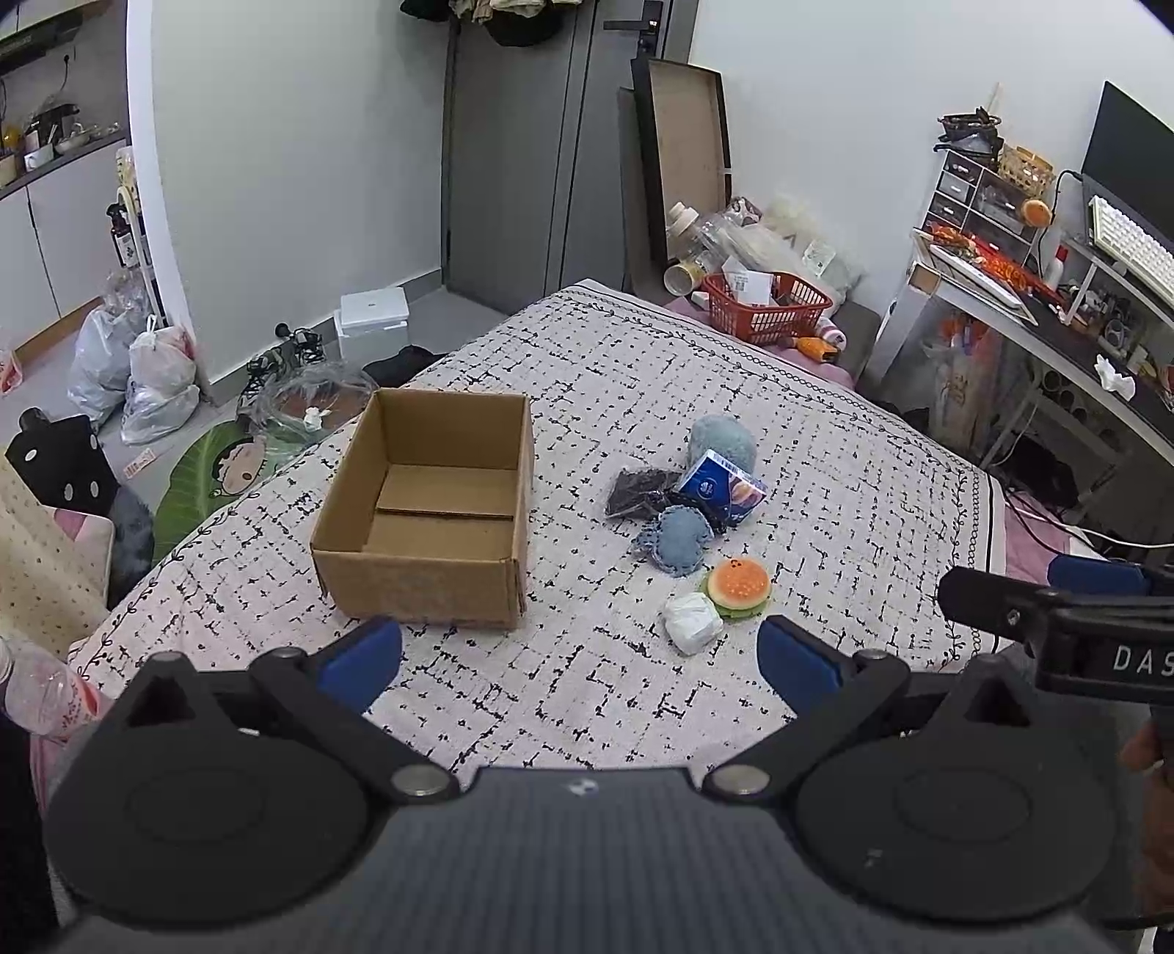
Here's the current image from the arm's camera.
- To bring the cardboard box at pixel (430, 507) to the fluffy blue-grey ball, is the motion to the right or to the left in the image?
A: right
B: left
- A
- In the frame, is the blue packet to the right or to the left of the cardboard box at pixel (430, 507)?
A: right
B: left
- A
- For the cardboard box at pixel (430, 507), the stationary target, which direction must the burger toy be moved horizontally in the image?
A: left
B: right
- A
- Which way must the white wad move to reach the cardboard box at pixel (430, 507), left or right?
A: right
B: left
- B
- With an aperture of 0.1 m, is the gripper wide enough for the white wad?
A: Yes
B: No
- A
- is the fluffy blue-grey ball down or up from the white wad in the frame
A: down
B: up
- B
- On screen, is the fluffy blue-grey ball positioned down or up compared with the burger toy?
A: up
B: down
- A
